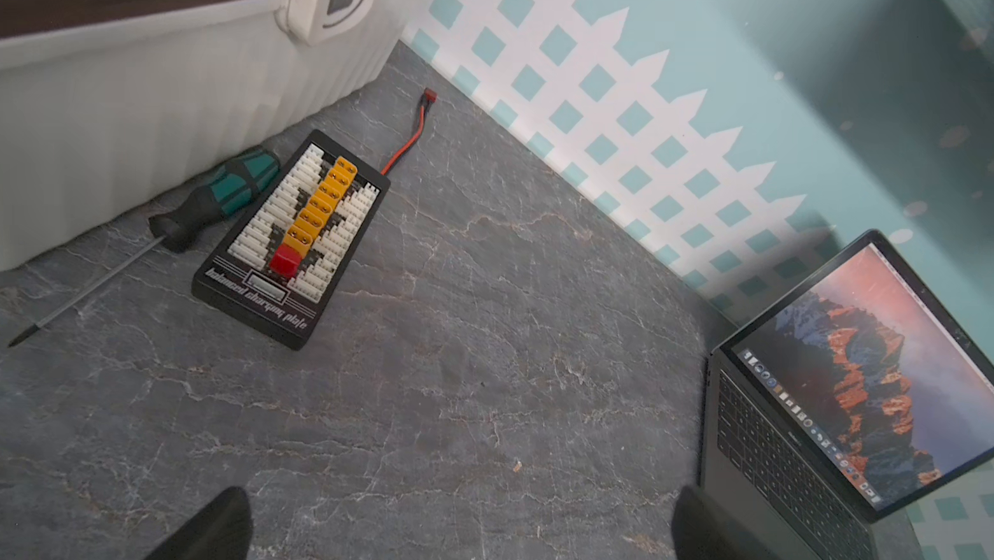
Q: Cropping away the half of the image without the connector board @ (308, 218), which half would be kept, right or left?
A. right
B. left
A: B
Q: If a hook dragged the connector board @ (308, 218) horizontally until it reached the nearer side edge of the picture, would it move left or right?
A. left
B. right
A: A
